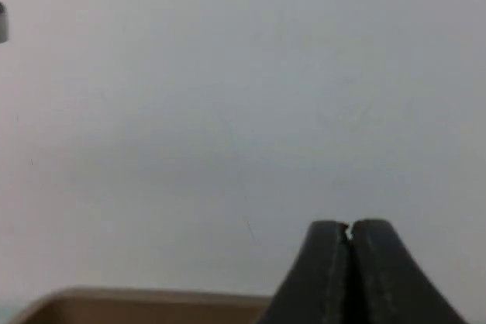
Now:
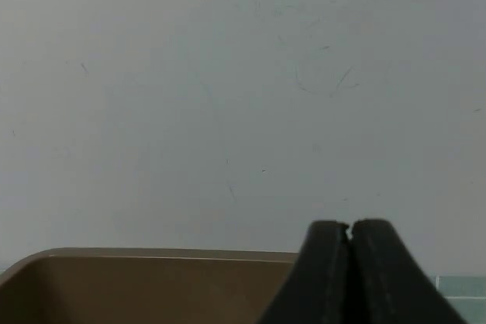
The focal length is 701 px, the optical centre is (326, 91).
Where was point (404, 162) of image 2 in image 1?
[427, 205]
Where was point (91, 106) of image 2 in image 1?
[112, 143]
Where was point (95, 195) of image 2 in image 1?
[114, 232]
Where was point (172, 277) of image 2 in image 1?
[190, 322]
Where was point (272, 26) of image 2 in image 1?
[295, 66]
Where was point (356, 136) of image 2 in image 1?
[379, 177]
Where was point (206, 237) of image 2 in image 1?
[224, 277]
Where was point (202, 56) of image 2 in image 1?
[224, 95]
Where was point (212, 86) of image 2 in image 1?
[234, 125]
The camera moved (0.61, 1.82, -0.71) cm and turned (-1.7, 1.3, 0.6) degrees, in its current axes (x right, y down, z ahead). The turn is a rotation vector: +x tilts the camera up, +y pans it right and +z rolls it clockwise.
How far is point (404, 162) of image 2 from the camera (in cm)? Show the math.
In image 1: (427, 205)
Lens distortion: small
Without the rotation = (427, 205) rotated by (1.7, -1.3, -0.6) degrees = (411, 182)
Shift in y = 182 − 162 = 20 px
Pixels from centre = 182 − 91 = 91 px
Depth = (focal length × move down − pixels from centre × move ahead) ÷ shift = (701 × 1.82 − 91 × (-0.71)) ÷ 20 = (1275.82 − (-64.61)) ÷ 20 = 1340.43 ÷ 20 = 67.0 cm
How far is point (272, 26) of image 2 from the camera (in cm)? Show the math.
In image 1: (295, 66)
Lens distortion: small
Without the rotation = (295, 66) rotated by (1.7, -1.3, -0.6) degrees = (279, 46)
Shift in y = 46 − 26 = 20 px
Pixels from centre = 46 − 91 = -45 px
Depth = (focal length × move down − pixels from centre × move ahead) ÷ shift = (701 × 1.82 − (-45) × (-0.71)) ÷ 20 = (1275.82 − 31.95) ÷ 20 = 1243.87 ÷ 20 = 62.2 cm
